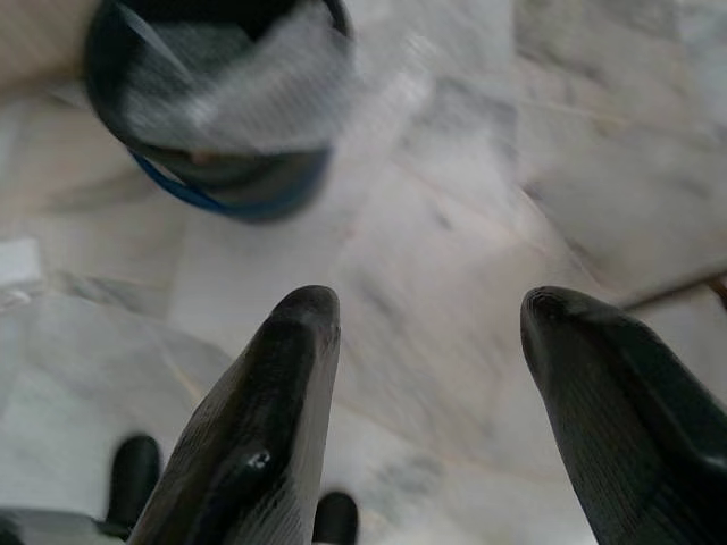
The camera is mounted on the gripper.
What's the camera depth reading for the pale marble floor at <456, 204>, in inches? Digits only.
30.0

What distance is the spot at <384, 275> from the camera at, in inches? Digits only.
28.4

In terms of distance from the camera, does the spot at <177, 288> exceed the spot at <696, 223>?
No.

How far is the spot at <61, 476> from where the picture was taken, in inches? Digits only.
25.2

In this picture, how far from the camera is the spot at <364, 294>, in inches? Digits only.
28.0

